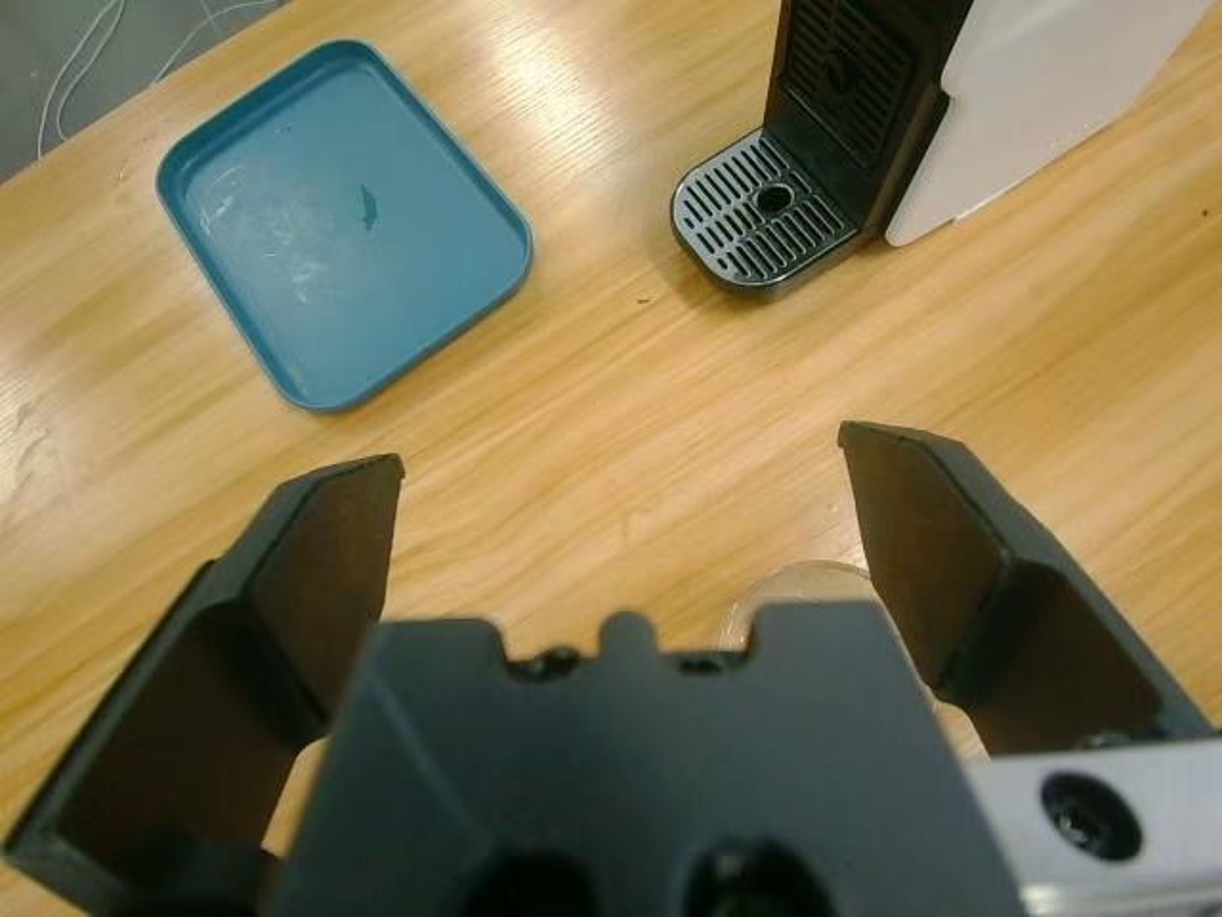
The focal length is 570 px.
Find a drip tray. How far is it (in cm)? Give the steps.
Position in the image: (757, 220)
Opposite edges: (703, 266), (806, 172)
Span in pixels = √((806 − 703)² + (266 − 172)²) = 139 px
Physical span ≈ 7.6 cm
Depth = focal length × physical span / span in pixels = 570 × 7.6 / 139 = 31.2 cm
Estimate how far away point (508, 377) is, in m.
0.32
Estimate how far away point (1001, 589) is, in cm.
7.4
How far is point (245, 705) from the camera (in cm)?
7.6
